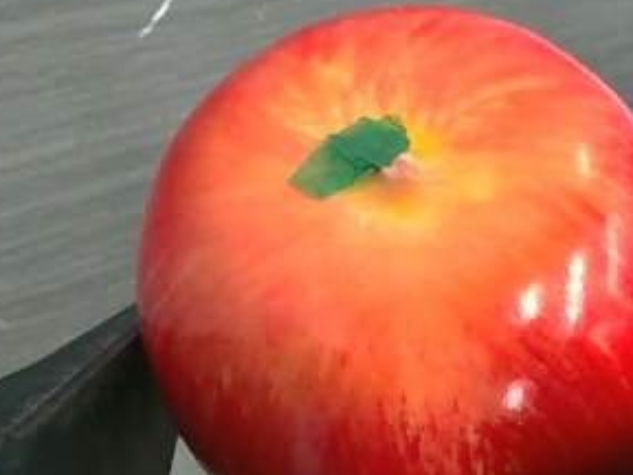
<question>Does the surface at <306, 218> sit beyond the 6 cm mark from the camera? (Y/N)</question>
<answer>Y</answer>
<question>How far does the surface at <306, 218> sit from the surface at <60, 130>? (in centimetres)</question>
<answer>About 25.5 cm</answer>
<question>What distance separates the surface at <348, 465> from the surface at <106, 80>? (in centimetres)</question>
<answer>About 27.5 cm</answer>
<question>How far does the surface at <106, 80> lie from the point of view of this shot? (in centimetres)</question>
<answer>About 34.6 cm</answer>
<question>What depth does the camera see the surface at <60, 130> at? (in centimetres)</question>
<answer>About 33.7 cm</answer>
